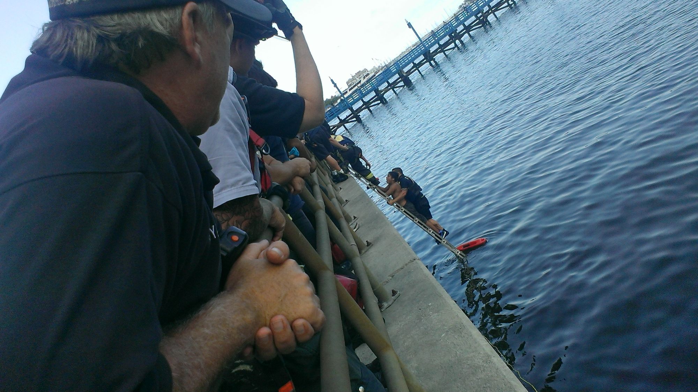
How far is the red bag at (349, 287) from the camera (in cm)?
289.5
